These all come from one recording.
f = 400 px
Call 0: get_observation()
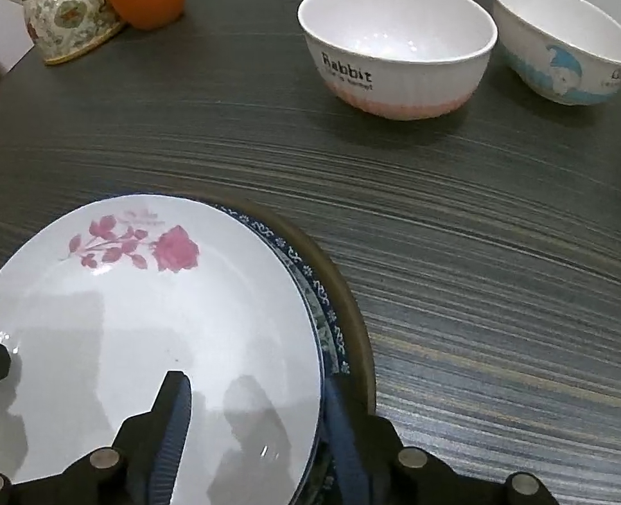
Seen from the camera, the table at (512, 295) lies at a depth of 0.167 meters.
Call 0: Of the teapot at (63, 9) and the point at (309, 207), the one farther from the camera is the teapot at (63, 9).
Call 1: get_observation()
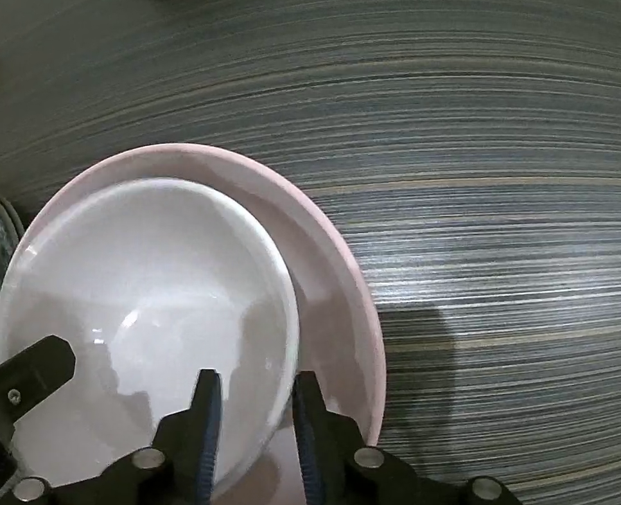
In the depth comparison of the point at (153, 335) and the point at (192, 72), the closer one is the point at (153, 335).
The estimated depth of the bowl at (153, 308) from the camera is 0.157 meters.
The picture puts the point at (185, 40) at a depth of 0.226 meters.
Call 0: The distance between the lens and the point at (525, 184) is 0.196 meters.
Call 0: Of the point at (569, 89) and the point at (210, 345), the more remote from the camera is the point at (569, 89).
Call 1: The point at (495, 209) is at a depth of 0.177 meters.
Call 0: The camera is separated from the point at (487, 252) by 0.179 meters.
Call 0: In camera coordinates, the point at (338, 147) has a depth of 0.220 meters.
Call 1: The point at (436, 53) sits 0.195 meters from the camera.
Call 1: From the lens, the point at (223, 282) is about 0.151 meters away.
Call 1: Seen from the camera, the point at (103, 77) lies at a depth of 0.235 meters.
